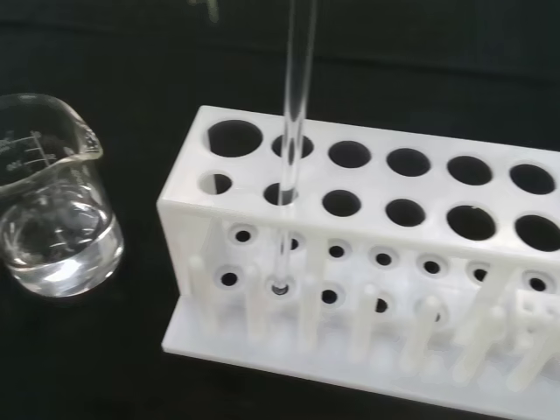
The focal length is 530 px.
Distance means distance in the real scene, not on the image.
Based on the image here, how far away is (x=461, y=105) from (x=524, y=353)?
0.212 metres

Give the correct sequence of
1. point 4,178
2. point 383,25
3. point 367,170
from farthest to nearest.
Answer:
point 383,25
point 4,178
point 367,170

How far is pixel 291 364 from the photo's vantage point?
11.00 inches

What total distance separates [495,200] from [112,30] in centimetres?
38.5

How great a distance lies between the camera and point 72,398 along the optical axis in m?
0.274

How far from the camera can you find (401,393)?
270mm

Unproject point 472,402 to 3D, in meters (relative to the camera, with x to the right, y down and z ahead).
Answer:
(0.094, 0.095, 0.267)

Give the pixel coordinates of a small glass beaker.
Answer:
(53, 210)

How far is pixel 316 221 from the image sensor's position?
233mm

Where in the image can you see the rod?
(299, 78)

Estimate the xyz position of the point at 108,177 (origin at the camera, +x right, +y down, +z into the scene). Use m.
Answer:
(-0.120, -0.023, 0.372)

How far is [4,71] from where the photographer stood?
0.449 metres

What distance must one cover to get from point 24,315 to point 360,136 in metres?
0.211

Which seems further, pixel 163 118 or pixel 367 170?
pixel 163 118

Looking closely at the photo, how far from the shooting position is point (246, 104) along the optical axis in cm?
42.2

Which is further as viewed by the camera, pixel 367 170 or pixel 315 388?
pixel 315 388

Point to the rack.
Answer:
(367, 263)

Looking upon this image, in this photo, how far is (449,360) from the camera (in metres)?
0.279

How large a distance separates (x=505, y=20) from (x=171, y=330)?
0.416 m

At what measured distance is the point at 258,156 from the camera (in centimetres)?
26.0
